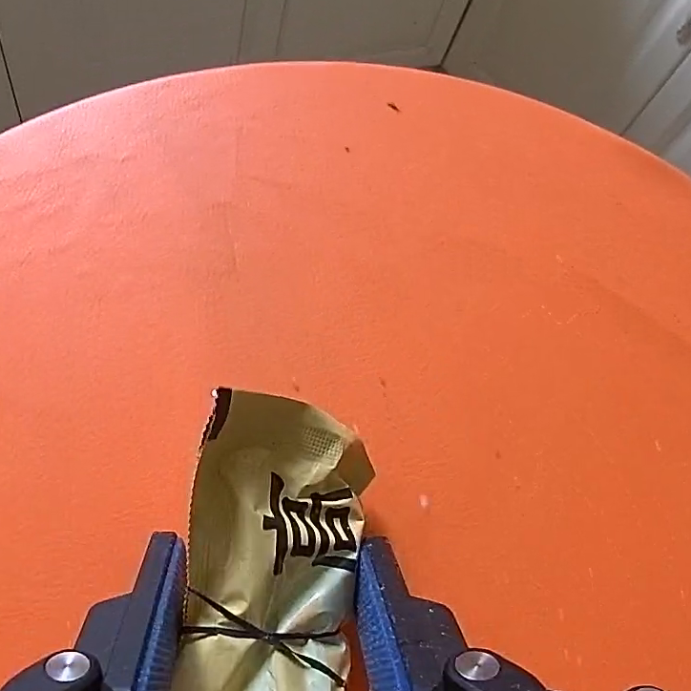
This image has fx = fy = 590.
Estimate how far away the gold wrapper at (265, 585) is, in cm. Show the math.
True size ≈ 3.0 cm
Edges: (187, 576), (353, 596)
Size in the image = √((353 − 187)² + (596 − 576)²) = 167 px
Distance = focal length × true size / size in the image = 590 × 3.0 / 167 = 10.6 cm
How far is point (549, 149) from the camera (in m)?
0.16
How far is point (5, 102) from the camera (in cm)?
70.7
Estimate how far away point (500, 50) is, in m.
0.88
